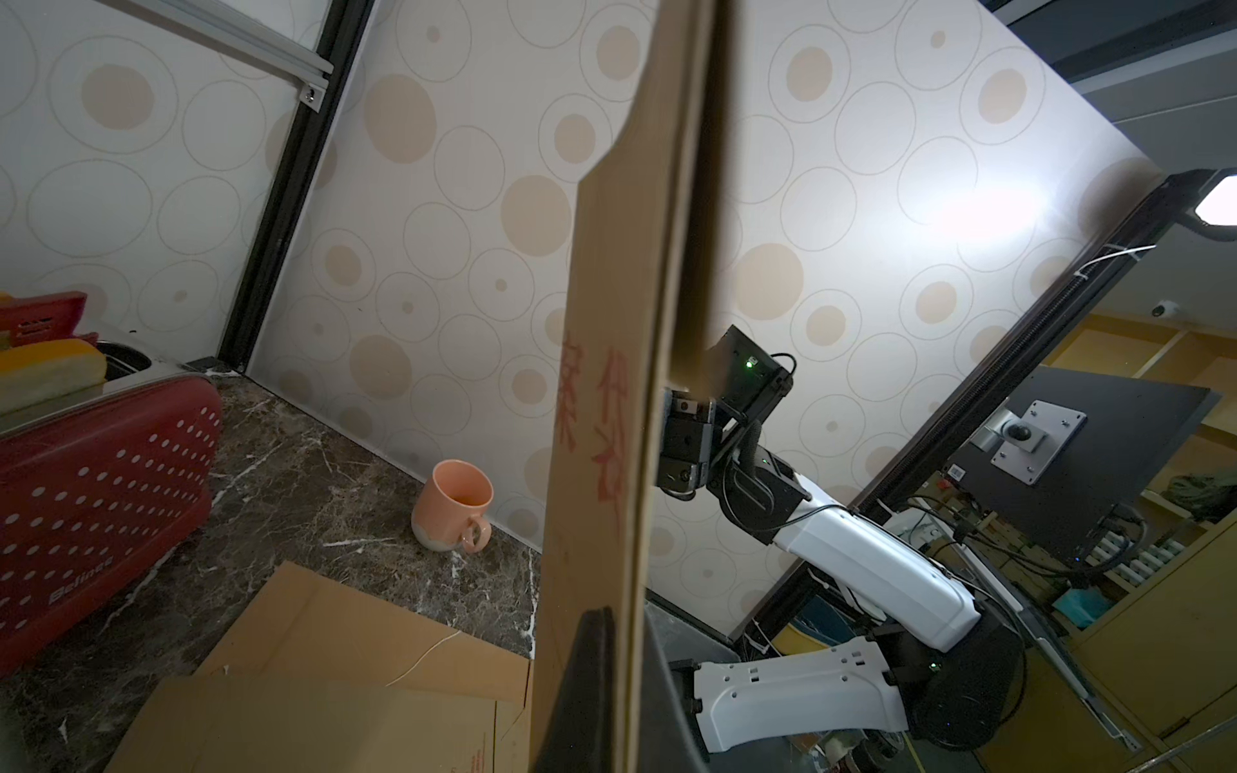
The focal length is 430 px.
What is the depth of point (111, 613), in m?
0.373
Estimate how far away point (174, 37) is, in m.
0.427
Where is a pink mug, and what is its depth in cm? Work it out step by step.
Pixel: (444, 533)
Opposite edges: (415, 503), (487, 507)
Size in pixels = √((487 − 415)² + (507 − 503)²) = 72 px
True size ≈ 10.1 cm
Depth = focal length × true size / size in pixels = 430 × 10.1 / 72 = 60.3 cm
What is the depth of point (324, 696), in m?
0.406
